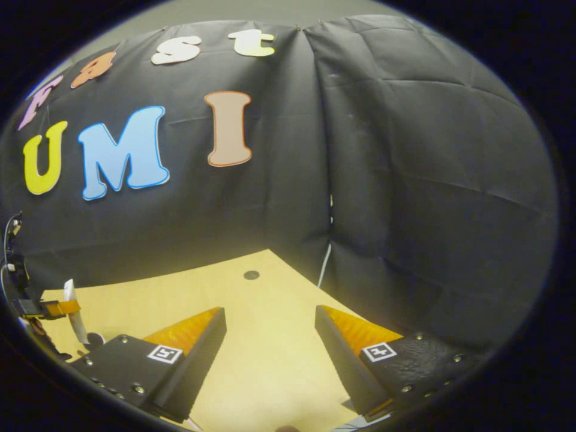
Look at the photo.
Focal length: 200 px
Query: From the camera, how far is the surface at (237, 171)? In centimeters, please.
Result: Roughly 60.2 centimeters.
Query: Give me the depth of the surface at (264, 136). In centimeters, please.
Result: 60.9 centimeters.
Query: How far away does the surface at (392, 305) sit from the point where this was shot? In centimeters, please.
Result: 55.8 centimeters from the camera.
